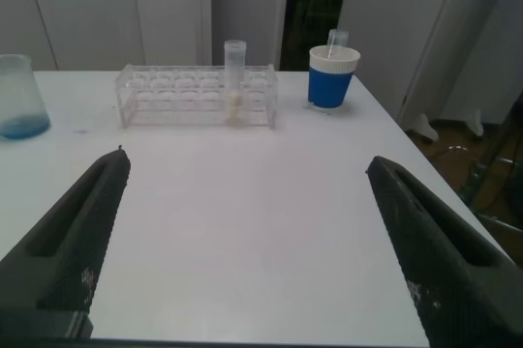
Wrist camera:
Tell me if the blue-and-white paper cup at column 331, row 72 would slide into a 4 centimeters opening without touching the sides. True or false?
false
